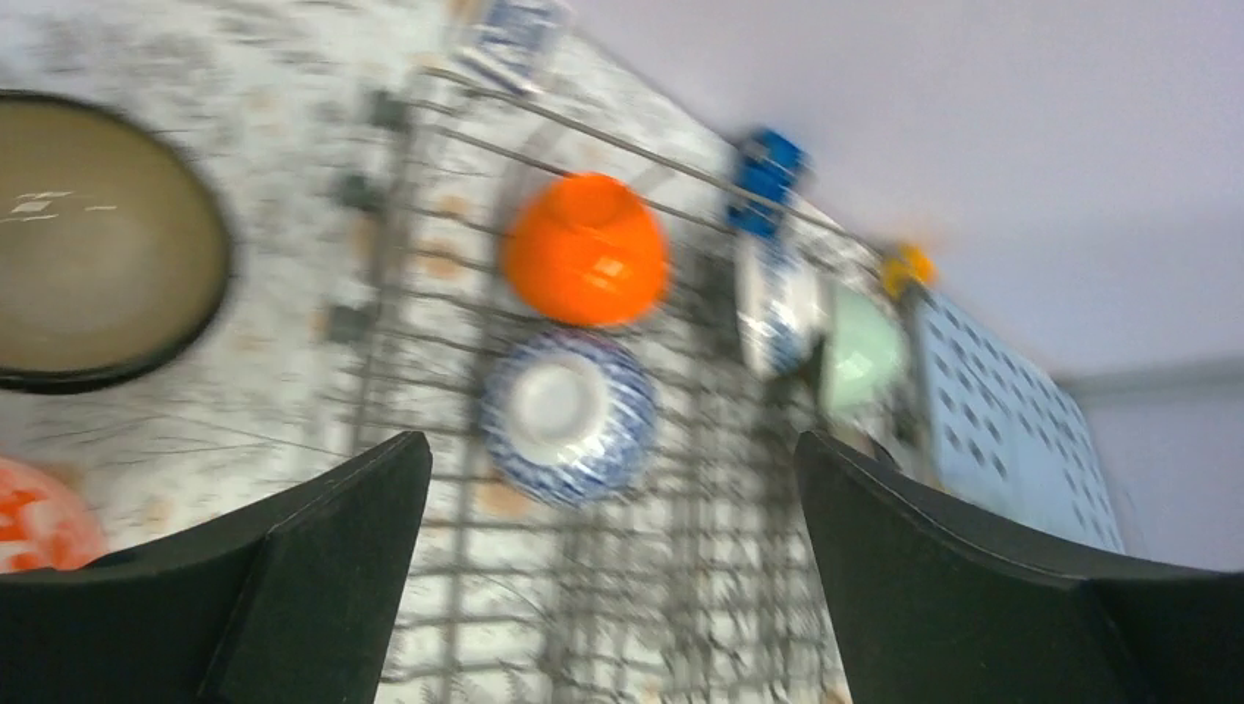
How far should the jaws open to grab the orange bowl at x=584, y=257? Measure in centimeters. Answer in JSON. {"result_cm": 10.2}
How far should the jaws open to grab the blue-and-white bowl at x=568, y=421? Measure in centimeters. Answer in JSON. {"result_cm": 10.6}
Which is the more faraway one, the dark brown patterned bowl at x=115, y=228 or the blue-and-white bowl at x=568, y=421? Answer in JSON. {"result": "blue-and-white bowl"}
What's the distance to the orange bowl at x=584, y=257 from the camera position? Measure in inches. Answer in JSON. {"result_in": 15.6}
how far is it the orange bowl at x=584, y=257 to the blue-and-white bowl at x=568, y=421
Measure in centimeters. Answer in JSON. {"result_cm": 10.5}
